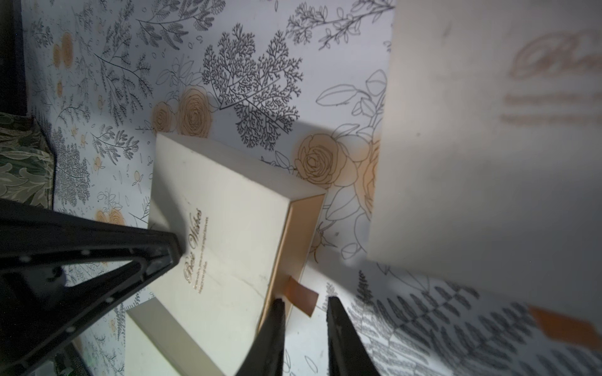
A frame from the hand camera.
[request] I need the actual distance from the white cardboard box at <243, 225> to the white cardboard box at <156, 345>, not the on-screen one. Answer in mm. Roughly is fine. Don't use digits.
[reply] one hundred seventeen millimetres
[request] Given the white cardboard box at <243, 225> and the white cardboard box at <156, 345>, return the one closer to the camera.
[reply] the white cardboard box at <243, 225>
